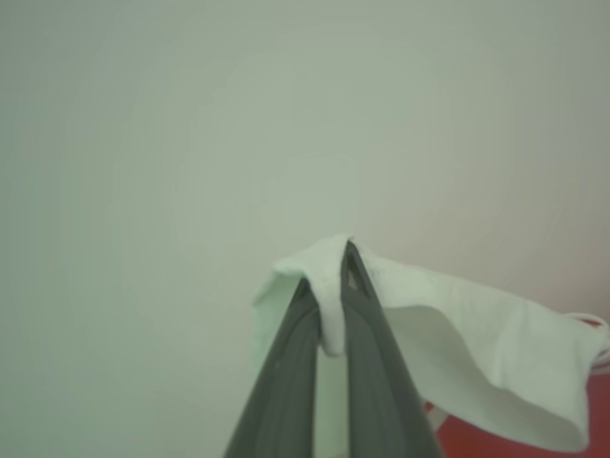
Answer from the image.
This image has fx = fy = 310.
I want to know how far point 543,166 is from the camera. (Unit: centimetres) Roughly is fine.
about 24 cm
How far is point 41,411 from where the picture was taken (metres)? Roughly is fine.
about 0.19 m
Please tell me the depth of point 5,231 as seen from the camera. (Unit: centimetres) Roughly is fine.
about 19 cm
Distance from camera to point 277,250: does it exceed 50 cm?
no
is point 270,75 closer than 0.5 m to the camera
yes
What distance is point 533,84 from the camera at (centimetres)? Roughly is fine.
about 24 cm
